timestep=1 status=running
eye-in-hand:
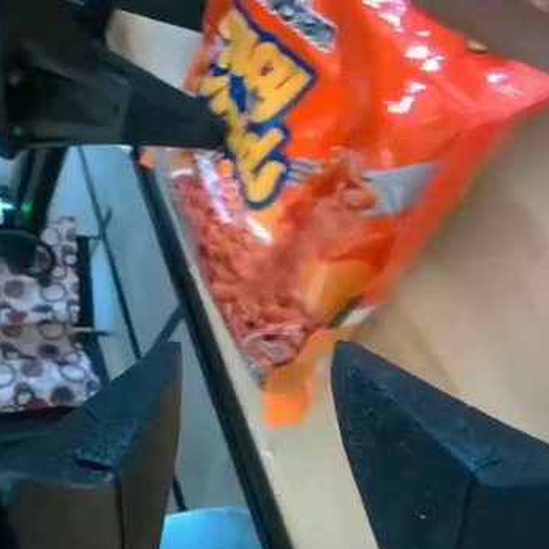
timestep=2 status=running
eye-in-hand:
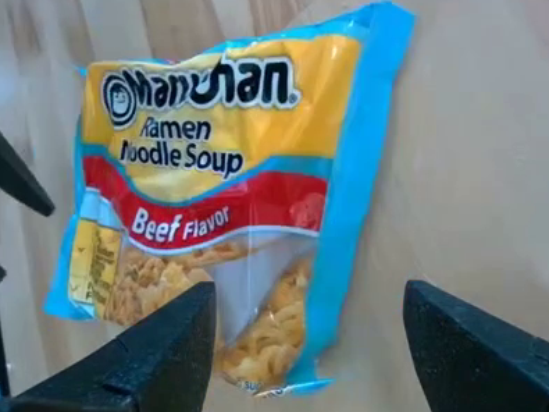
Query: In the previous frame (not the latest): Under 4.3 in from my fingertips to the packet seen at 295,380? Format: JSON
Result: {"result": true}
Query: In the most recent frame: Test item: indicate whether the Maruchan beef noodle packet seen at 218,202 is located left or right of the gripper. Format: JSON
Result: {"result": "left"}
